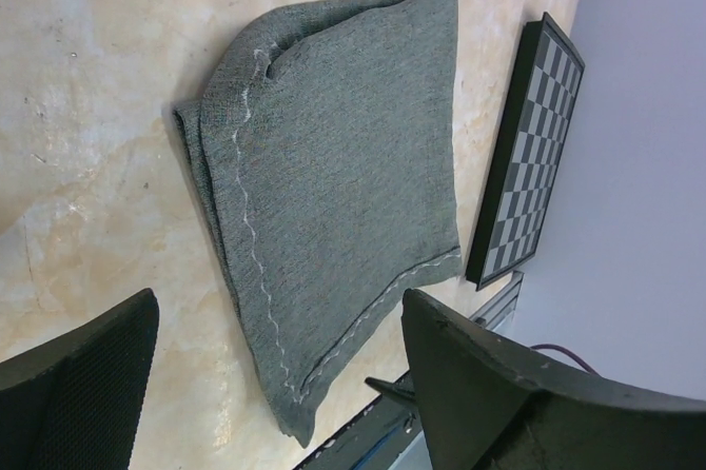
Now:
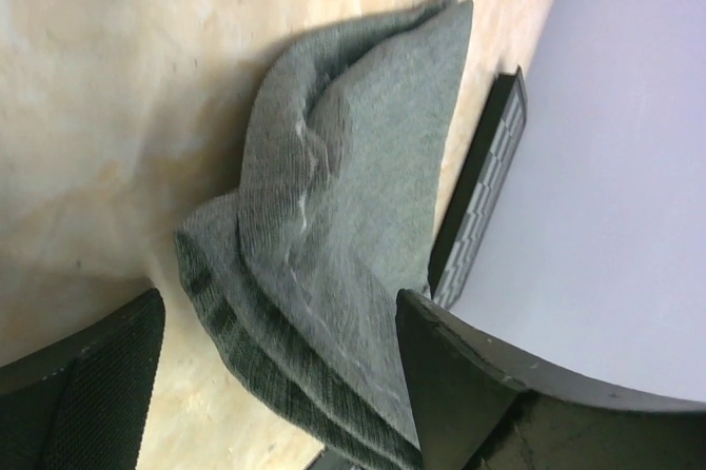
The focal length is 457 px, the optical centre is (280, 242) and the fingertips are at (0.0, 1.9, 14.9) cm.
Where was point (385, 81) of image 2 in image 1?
[360, 39]
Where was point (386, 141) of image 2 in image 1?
[385, 99]
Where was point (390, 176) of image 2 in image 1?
[399, 134]
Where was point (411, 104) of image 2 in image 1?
[402, 65]
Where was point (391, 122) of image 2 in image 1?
[383, 81]
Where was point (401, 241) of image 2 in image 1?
[420, 197]
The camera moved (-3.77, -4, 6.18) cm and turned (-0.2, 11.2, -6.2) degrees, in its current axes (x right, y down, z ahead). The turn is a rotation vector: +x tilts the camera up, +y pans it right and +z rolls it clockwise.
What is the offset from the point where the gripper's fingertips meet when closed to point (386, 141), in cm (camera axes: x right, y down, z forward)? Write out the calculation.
Same point in image 1: (385, 99)
Lens distortion: small
With the camera's turn undone = (385, 99) rotated by (0.2, -11.2, 6.2) degrees = (308, 108)
Parallax in x = 308 − 386 = -78 px
Pixels from centre = 308 − 280 = 28 px
Depth = (focal length × move right − pixels from centre × move ahead) ÷ parallax = (457 × (-3.77) − 28 × 6.18) ÷ (-78) = (-1722.89 − 173.04) ÷ (-78) = -1895.93 ÷ (-78) = 24.3 cm
Right of the camera = (x − centre x) × depth ÷ focal length = (386 − 280) × 24.3 ÷ 457 = 5.6 cm
Down from the camera = (y − centre y) × depth ÷ focal length = (141 − 242) × 24.3 ÷ 457 = -5.4 cm
From the fingertips = (right, down, depth) − fingertips = (5.6, -5.4, 24.3) − (0.0, 1.9, 14.9) = (5.6, -7.3, 9.4) cm
Between the fingers? no
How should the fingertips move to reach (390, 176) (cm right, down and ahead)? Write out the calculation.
Same point in image 1: (399, 134)
Lens distortion: small
With the camera's turn undone = (399, 134) rotated by (0.2, -11.2, 6.2) degrees = (318, 144)
Parallax in x = 318 − 390 = -72 px
Pixels from centre = 318 − 280 = 38 px
Depth = (focal length × move right − pixels from centre × move ahead) ÷ parallax = (457 × (-3.77) − 38 × 6.18) ÷ (-72) = (-1722.89 − 234.84) ÷ (-72) = -1957.73 ÷ (-72) = 27.2 cm
Right of the camera = (x − centre x) × depth ÷ focal length = (390 − 280) × 27.2 ÷ 457 = 6.5 cm
Down from the camera = (y − centre y) × depth ÷ focal length = (176 − 242) × 27.2 ÷ 457 = -3.9 cm
From the fingertips = (right, down, depth) − fingertips = (6.5, -3.9, 27.2) − (0.0, 1.9, 14.9) = (6.5, -5.8, 12.3) cm
Between the fingers? no
